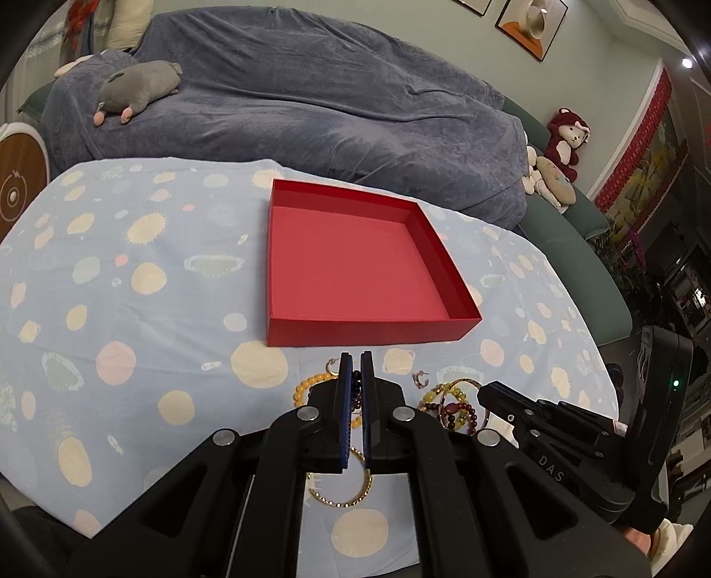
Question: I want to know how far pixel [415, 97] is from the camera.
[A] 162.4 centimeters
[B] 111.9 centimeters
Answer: [B]

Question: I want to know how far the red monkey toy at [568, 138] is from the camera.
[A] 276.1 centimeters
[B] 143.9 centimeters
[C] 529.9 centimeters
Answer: [B]

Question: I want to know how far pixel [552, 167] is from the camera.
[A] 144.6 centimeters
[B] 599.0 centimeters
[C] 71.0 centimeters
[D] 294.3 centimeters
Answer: [A]

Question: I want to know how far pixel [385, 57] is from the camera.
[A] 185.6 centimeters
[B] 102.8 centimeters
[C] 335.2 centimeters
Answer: [B]

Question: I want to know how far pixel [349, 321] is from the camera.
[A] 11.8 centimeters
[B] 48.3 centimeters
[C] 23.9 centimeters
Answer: [C]

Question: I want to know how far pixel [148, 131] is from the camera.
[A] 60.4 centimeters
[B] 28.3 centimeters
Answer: [A]

